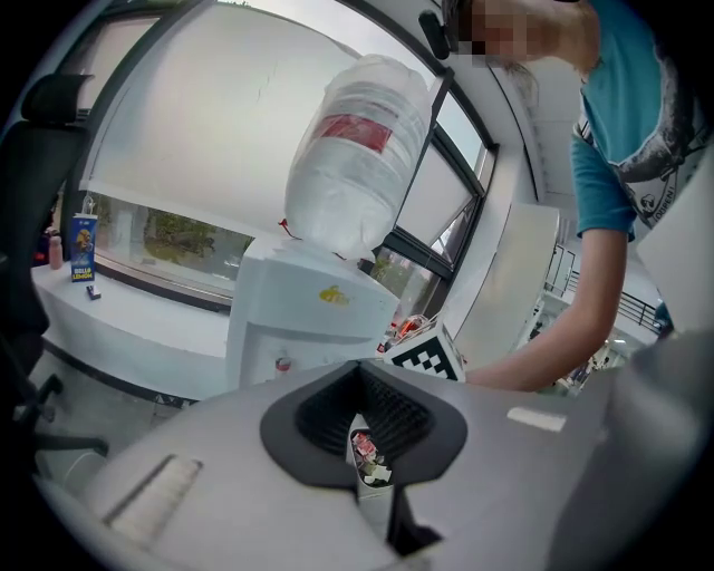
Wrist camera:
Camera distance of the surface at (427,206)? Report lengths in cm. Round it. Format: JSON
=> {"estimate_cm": 110}
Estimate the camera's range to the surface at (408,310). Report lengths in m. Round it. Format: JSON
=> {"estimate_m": 1.55}
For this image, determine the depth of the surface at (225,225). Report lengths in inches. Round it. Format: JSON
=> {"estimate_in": 24}
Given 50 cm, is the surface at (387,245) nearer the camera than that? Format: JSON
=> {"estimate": false}
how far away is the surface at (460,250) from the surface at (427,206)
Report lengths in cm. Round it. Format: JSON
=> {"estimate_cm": 54}
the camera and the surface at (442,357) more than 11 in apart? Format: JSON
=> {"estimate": false}
